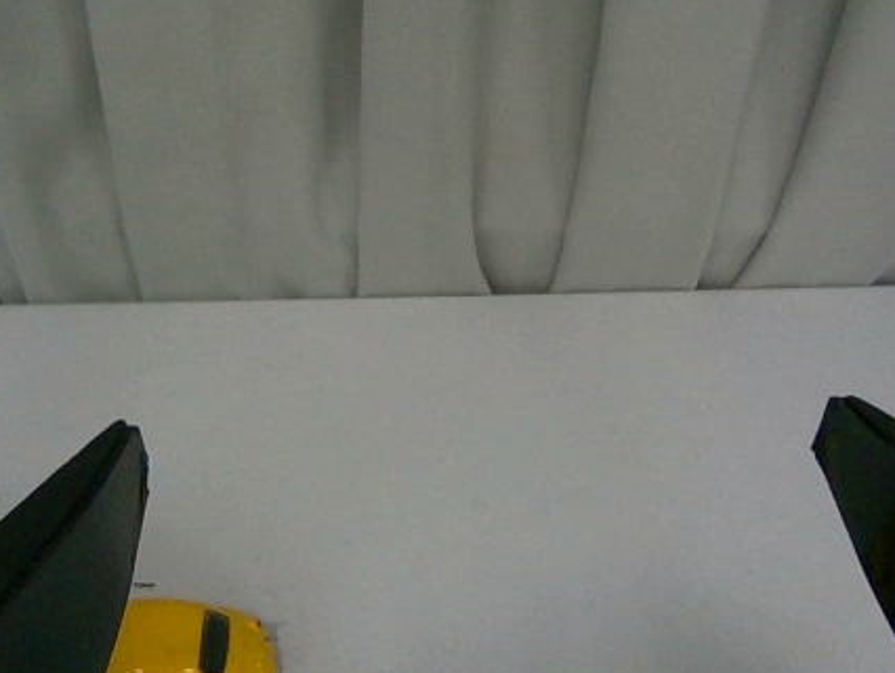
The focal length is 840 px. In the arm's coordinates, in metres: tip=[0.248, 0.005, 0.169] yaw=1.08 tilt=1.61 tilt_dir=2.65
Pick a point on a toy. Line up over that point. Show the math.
Toy: pixel (185, 667)
Going straight down, the gripper lands: below the picture
Error right in the picture ≈ -0.083 m
Error up in the picture ≈ 0.120 m
Picture right, in the arm's axes = (cos(yaw), sin(yaw)) = (cos(1.08), sin(1.08)) = (0.471, 0.882)
Picture up, in the arm's axes = (-sin(yaw), cos(yaw)) = (-0.882, 0.471)
Move = error right × picture right + error up × picture up = -0.083 × (0.471, 0.882) + 0.120 × (-0.882, 0.471) = (-0.145, -0.017) m
Target = tip + move = (0.248, 0.005) + (-0.145, -0.017) = (0.103, -0.012) m
Distance to move = √((-0.145)² + (-0.017)²) = 0.146 m
Lined up before the move (within 0.02 m)? 0.146 ≥ 0.02, so no
